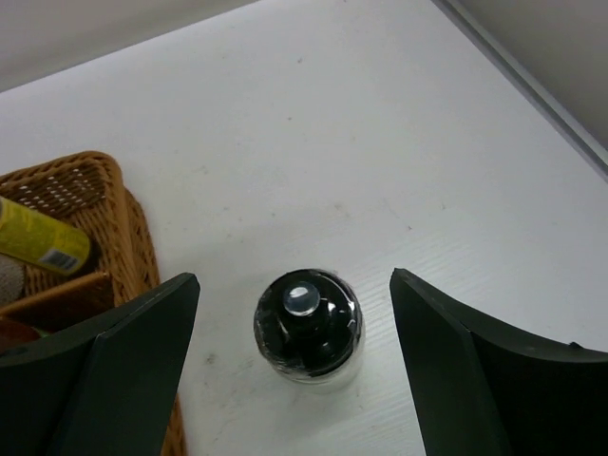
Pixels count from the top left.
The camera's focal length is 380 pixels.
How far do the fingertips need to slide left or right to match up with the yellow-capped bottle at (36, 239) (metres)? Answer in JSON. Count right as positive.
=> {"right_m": -0.194}
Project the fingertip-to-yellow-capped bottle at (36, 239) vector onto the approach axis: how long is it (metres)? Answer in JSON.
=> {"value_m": 0.091}
